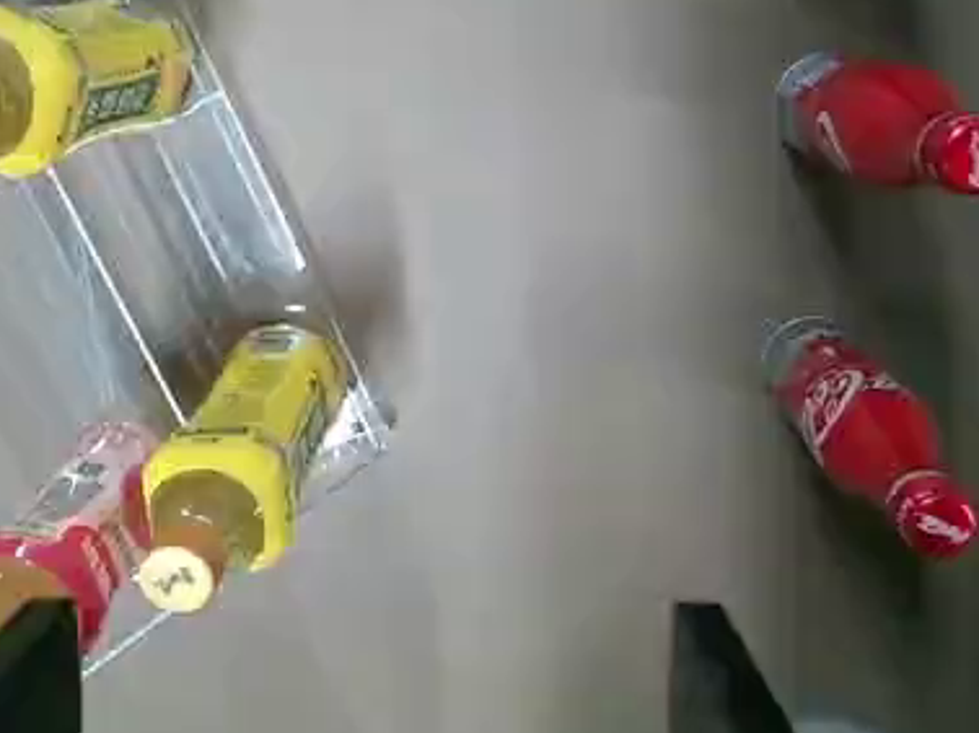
How far forward until the jaws are level with the bottle near (226, 483)?
About 247 mm.

which way to nudge the arm for the bottle near (226, 483), left or right
Left.

